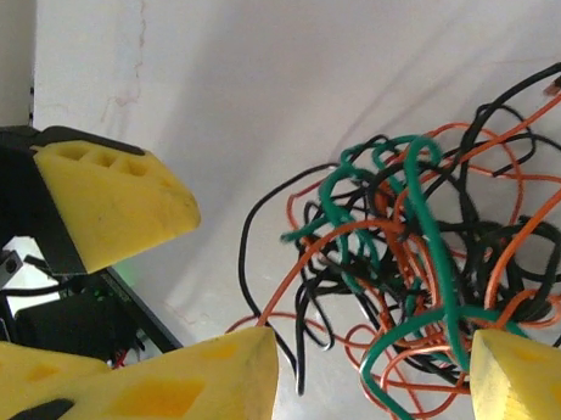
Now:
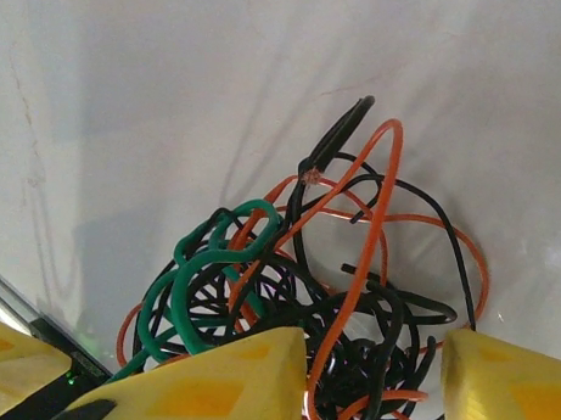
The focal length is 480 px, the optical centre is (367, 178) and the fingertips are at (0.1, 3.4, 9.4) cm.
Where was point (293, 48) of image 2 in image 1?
[469, 18]
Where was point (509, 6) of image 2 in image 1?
out of view
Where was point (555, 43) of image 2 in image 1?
out of view
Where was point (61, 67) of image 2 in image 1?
out of view
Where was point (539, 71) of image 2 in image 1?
out of view
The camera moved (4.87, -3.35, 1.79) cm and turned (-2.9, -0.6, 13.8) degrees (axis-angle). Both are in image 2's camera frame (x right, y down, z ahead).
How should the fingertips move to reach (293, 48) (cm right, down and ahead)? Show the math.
In image 1: (469, 18)
Lens distortion: small
With the camera's turn undone = (469, 18) rotated by (2.9, 0.6, -13.8) degrees = (431, -31)
Shift in x = 431 - 293 = 138 px
Pixels from centre = 431 - 367 = 64 px
Depth = (focal length · move right - pixels from centre · move ahead) / shift = (480 · 4.87 - 64 · 1.79) / 138 = (2337.6 - 114.56) / 138 = 2223.04 / 138 = 16.1 cm
Right of the camera = (x - centre x) · depth / focal length = (293 - 367) · 16.1 / 480 = -2.5 cm
Down from the camera = (y - centre y) · depth / focal length = (48 - 178) · 16.1 / 480 = -4.4 cm
Offset = (right, down, depth) - fingertips = (-2.5, -4.4, 16.1) - (0.1, 3.4, 9.4) = (-2.6, -7.8, 6.7) cm
Is that point where the fingertips would close? no
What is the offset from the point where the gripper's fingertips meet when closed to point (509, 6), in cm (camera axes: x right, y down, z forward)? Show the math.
In image 1: out of view, so can't triangulate
Estimated depth ≈ 11.4 cm
Right of the camera = (x - centre x) · depth / focal length = (509 - 367) · 11.4 / 480 = 3.4 cm
Down from the camera = (y - centre y) · depth / focal length = (6 - 178) · 11.4 / 480 = -4.1 cm
Offset = (right, down, depth) - fingertips = (3.4, -4.1, 11.4) - (0.1, 3.4, 9.4) = (3.3, -7.5, 2.0) cm
Is that point where the fingertips would close? no
